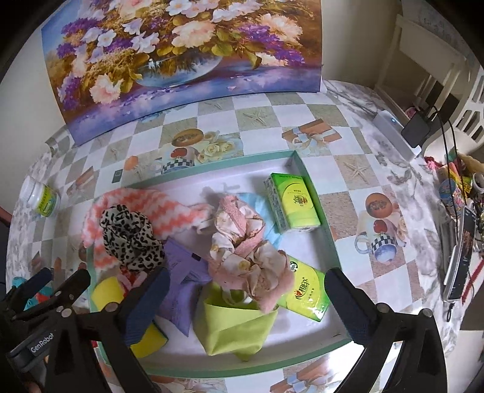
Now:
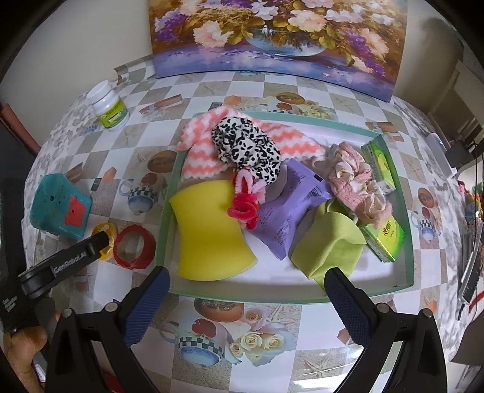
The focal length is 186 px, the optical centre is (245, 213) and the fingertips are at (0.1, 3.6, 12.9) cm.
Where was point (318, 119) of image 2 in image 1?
[209, 164]
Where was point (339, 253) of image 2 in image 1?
[242, 326]
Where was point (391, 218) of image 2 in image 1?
[307, 275]
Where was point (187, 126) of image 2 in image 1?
[83, 225]
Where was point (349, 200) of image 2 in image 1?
[227, 284]
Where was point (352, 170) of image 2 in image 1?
[233, 239]
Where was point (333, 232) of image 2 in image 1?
[208, 325]
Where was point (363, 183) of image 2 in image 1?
[246, 255]
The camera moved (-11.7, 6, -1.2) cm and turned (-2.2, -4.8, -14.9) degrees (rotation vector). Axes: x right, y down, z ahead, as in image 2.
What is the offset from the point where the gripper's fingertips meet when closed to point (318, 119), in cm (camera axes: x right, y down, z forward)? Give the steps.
Match in image 1: (209, 164)
Lens distortion: too large to triangulate
Depth ≈ 22.7 cm
Right of the camera ≈ 10.4 cm
Down from the camera ≈ -13.4 cm
From the fingertips = (right, down, depth) − fingertips = (10.4, -13.4, 22.7) − (0.1, 3.6, 12.9) = (10.3, -17.0, 9.8) cm
Is that point where the fingertips would close? no
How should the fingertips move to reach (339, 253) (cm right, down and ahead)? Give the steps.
Match in image 1: (242, 326)
Lens distortion: too large to triangulate
Depth ≈ 17.7 cm
Right of the camera ≈ 10.0 cm
Down from the camera ≈ 4.3 cm
From the fingertips = (right, down, depth) − fingertips = (10.0, 4.3, 17.7) − (0.1, 3.6, 12.9) = (9.9, 0.7, 4.8) cm
Is that point where the fingertips would close? no
